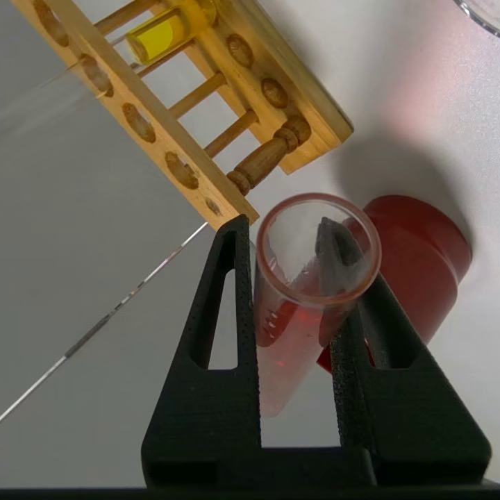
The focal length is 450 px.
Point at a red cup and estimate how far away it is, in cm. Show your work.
Location: (428, 252)
Opposite edges: (387, 196), (453, 305)
Size in the image = √((453 − 387)² + (305 − 196)²) = 127 px
True size ≈ 7.0 cm
Distance = focal length × true size ÷ size in the image = 450 × 7.0 ÷ 127 = 24.8 cm
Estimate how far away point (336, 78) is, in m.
0.232
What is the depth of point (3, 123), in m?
0.380
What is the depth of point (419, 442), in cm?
6.7
